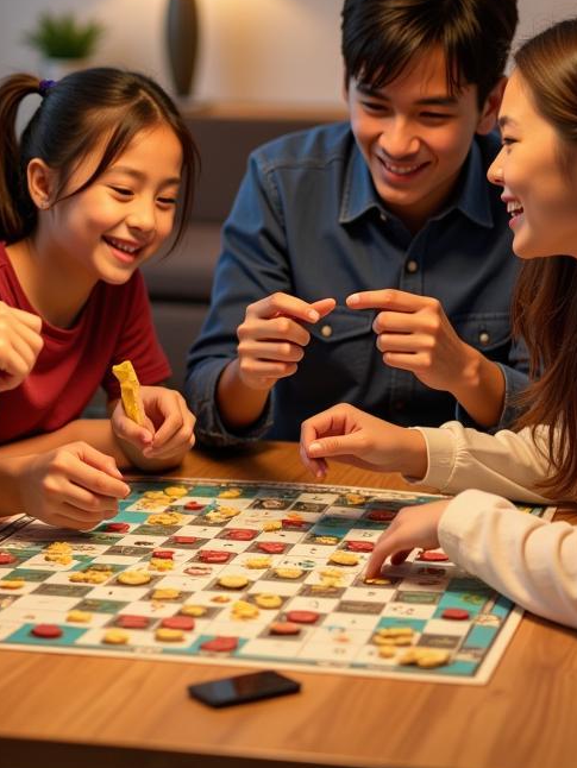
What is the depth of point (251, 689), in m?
1.15
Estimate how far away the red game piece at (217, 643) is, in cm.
124.5
